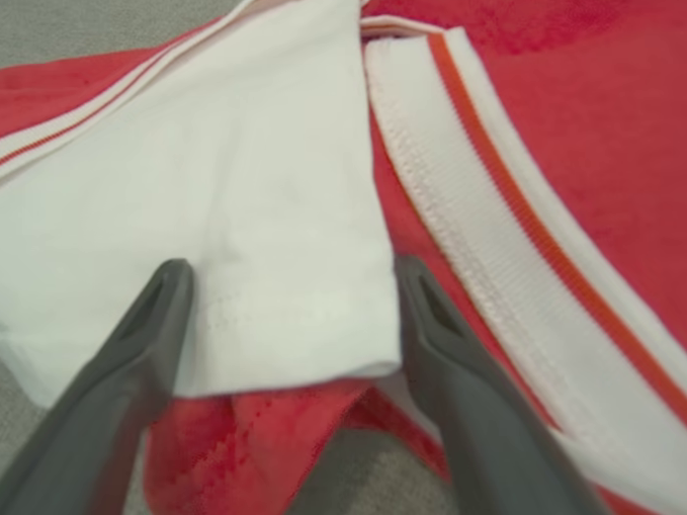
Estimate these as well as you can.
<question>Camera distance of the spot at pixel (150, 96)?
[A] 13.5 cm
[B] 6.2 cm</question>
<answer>A</answer>
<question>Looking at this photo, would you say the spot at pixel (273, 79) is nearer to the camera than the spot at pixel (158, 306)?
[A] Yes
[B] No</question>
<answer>B</answer>
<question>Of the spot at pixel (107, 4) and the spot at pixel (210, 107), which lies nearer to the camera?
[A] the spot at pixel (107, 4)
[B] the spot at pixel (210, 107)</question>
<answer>B</answer>
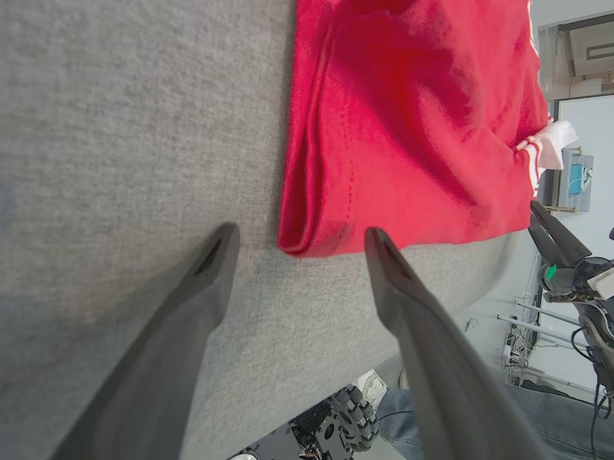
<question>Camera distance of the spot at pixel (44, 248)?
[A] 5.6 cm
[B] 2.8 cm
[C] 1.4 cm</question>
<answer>A</answer>
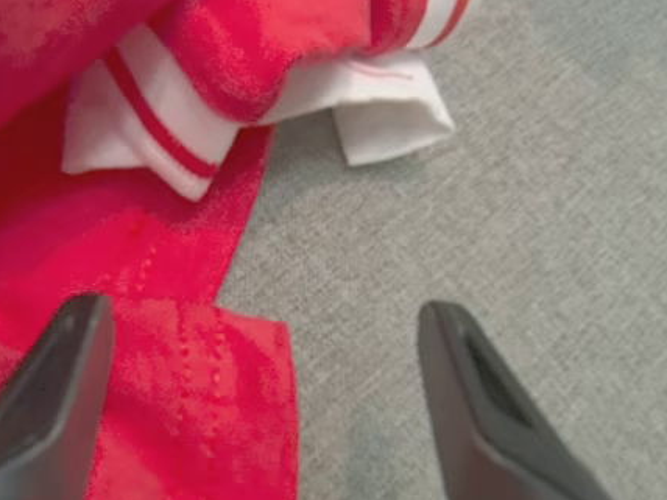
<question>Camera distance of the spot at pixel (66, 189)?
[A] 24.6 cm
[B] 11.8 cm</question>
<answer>B</answer>
